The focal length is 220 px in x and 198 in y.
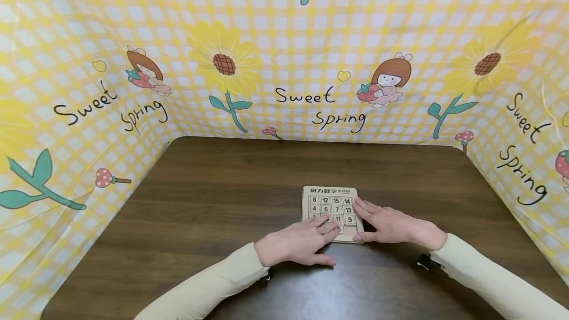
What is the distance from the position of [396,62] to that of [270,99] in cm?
32.7

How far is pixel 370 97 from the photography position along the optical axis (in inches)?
23.22

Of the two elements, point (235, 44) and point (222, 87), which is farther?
point (222, 87)

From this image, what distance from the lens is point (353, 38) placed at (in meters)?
0.470

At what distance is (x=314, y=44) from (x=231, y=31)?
0.178 meters

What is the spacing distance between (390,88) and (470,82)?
19.8cm

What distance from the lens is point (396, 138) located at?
71.6cm

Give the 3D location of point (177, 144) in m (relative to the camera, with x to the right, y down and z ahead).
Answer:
(-0.394, -0.058, 0.739)

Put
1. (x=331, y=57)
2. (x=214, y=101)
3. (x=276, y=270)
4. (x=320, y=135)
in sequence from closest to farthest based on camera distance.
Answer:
(x=276, y=270), (x=331, y=57), (x=214, y=101), (x=320, y=135)

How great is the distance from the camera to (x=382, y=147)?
0.759m

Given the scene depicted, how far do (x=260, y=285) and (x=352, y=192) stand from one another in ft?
1.076

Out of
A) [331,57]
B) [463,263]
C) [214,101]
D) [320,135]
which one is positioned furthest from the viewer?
[320,135]

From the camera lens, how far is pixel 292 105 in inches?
23.96

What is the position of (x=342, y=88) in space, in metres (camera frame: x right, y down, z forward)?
(0.128, -0.207, 0.564)

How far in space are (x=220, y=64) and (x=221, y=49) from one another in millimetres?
41

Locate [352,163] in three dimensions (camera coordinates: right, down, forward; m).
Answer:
(0.187, 0.011, 0.689)

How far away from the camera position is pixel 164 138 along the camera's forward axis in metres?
0.748

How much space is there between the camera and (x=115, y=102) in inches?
22.07

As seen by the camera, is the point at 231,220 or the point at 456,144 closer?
the point at 231,220

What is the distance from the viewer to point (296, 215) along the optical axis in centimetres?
55.2

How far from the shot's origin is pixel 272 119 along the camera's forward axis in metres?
0.663

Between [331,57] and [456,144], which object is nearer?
[331,57]

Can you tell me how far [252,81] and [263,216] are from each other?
1.245 feet
